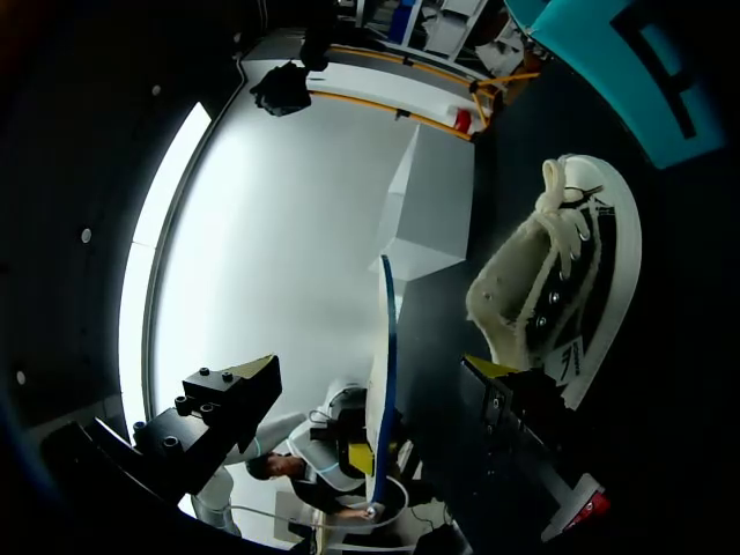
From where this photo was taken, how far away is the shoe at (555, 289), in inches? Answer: 4.7in
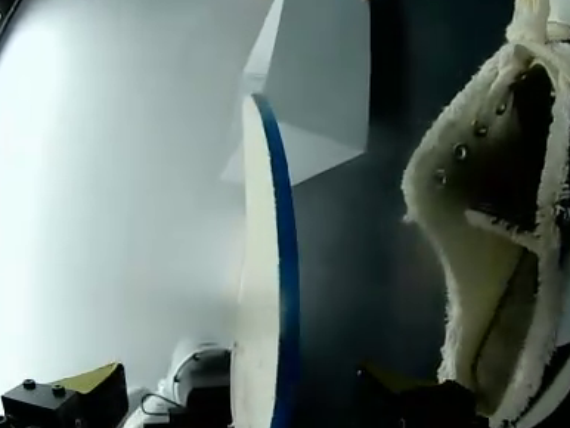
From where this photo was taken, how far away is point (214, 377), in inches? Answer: 10.0in
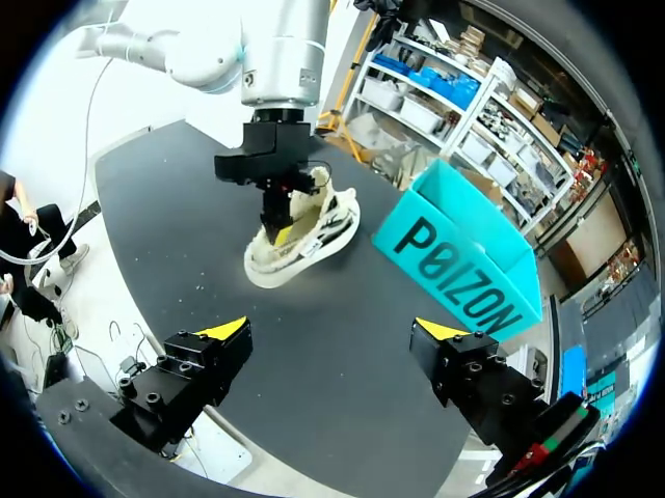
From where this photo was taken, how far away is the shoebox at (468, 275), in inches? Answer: 13.7in
